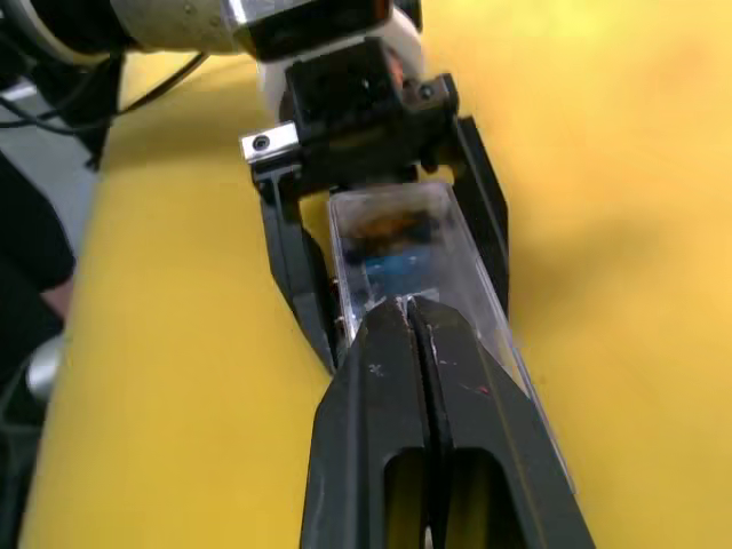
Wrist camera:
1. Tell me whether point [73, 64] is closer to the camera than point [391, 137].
no
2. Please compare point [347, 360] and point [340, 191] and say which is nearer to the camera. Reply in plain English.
That's point [347, 360].
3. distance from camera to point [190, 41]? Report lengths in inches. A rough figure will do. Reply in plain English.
Close to 9 in.
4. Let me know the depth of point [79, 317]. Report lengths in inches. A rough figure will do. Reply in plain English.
7 in, roughly.
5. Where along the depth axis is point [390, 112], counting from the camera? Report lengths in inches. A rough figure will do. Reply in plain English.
Around 6 in.
